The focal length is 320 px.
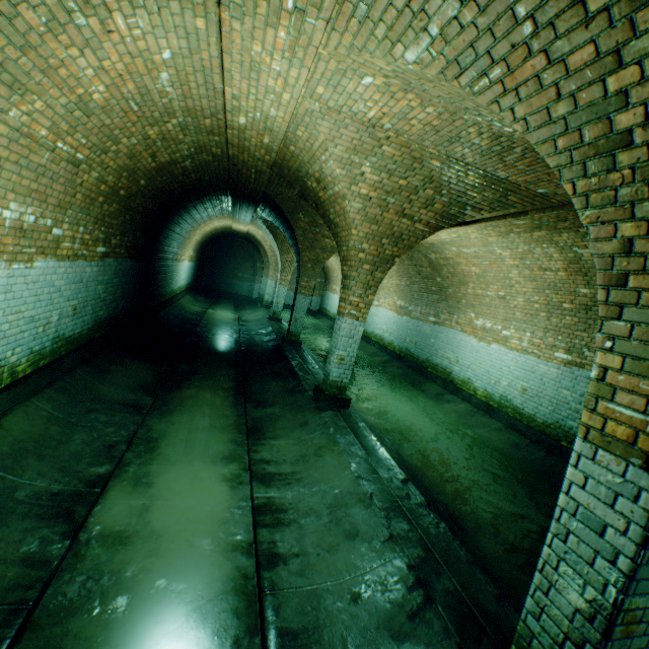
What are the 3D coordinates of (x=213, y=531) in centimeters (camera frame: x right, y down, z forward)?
(-119, 222, 348)

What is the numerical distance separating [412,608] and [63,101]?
564 centimetres

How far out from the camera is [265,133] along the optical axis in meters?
4.68

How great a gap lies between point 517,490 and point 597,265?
5.57 m

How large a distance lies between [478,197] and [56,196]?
588cm

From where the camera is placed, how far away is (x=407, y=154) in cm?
441

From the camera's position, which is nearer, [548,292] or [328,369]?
[328,369]

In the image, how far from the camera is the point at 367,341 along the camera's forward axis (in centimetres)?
1659

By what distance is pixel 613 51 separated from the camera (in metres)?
1.56

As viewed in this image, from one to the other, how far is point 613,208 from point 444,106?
2.15 metres

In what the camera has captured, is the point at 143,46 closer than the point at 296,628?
No

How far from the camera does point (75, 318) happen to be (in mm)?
5543

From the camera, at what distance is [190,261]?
18078 millimetres

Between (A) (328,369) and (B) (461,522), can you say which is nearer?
(B) (461,522)

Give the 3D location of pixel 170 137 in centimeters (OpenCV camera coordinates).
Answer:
(-243, -296, 514)

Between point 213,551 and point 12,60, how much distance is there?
4.57m

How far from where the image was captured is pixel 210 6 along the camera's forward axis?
2.68m

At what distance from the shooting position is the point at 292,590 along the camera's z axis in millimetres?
2883

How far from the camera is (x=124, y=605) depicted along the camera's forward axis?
258 centimetres

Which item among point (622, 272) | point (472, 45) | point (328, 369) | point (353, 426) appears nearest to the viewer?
point (622, 272)

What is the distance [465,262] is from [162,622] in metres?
9.72

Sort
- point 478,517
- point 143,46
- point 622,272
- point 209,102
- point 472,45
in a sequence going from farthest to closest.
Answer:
1. point 478,517
2. point 209,102
3. point 143,46
4. point 472,45
5. point 622,272

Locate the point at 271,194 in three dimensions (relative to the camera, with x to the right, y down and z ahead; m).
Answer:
(-1.42, -3.46, 8.62)
